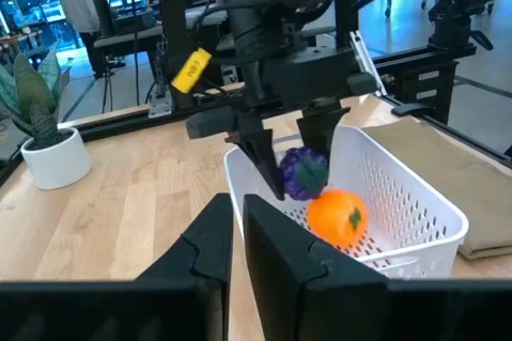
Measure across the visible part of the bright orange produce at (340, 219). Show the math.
Real span ≈ 4.7 cm
Edges: (319, 198), (359, 238)
Span in the image = √((359 - 319)² + (238 - 198)²) = 57 px
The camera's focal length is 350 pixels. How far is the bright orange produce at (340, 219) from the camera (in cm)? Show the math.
Distance = focal length · real span / span in the image = 350 · 4.7 / 57 = 28.9 cm
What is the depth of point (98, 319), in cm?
3.6
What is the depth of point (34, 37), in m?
4.202
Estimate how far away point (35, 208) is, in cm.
53.4
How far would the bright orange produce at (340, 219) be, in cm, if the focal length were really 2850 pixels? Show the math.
Distance = focal length · real span / span in the image = 2850 · 4.7 / 57 = 235.0 cm
